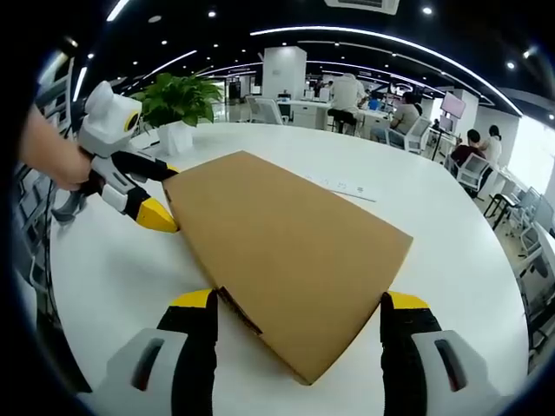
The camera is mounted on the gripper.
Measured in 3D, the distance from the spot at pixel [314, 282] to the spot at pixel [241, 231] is 71 mm.
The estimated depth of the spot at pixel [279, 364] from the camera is 129 mm.
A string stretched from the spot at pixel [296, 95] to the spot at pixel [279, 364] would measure 5712 mm.
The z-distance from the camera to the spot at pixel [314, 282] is 108 mm.
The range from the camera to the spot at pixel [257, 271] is 116 mm.
